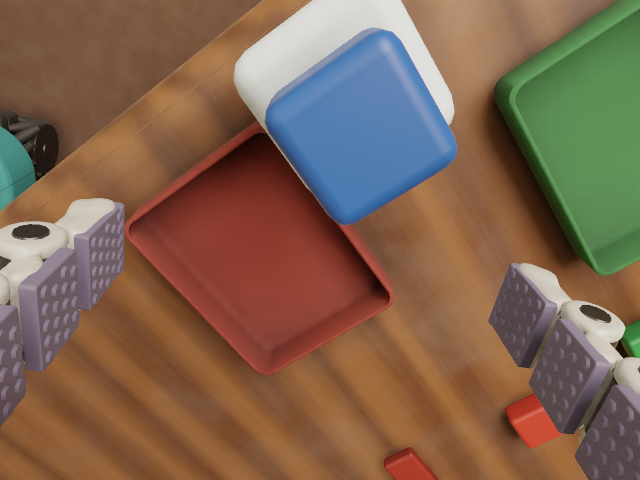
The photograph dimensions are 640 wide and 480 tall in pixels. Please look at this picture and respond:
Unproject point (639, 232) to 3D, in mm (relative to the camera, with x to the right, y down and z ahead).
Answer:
(206, -5, 312)

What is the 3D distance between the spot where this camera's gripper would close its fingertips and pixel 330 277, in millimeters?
182

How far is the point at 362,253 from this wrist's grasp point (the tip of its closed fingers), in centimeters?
14.5

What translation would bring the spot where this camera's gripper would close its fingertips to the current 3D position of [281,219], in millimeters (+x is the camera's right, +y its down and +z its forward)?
(-24, -21, 162)

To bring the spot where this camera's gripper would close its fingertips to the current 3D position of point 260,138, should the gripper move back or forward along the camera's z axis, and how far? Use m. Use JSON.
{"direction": "forward", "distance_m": 0.139}

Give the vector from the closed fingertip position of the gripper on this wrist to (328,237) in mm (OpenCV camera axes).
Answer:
(6, -9, 168)

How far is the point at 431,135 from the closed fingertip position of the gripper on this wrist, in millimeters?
58

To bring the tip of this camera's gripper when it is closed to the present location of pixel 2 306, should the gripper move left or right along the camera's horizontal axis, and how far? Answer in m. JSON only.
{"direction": "left", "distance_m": 0.058}

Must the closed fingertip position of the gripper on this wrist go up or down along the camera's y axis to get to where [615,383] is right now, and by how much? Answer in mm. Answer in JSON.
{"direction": "down", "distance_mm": 24}

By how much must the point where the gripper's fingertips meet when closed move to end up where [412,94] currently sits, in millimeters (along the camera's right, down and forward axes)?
(20, -39, -46)

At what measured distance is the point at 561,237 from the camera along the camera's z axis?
1.062 feet

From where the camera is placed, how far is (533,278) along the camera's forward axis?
141 millimetres

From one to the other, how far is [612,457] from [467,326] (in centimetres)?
25.9

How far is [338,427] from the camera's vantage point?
1.293 feet

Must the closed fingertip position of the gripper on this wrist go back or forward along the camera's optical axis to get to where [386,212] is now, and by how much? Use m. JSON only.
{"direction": "forward", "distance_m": 0.164}

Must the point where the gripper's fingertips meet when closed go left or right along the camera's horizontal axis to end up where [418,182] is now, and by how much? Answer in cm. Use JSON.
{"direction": "right", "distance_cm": 2.4}

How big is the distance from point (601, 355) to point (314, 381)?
284 mm

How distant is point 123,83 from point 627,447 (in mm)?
1179

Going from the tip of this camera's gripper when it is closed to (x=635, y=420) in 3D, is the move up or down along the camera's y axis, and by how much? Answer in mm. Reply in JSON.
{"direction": "down", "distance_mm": 28}

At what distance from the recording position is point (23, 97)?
1097 mm
